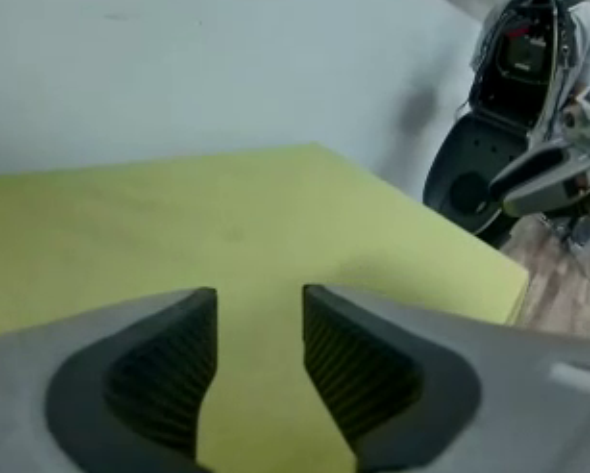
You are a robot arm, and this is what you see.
tablecloth position in the image: (223, 239)
extra depth of the spot at pixel (293, 270) over the spot at pixel (229, 356): 111mm
the spot at pixel (312, 204) range from camera: 528mm
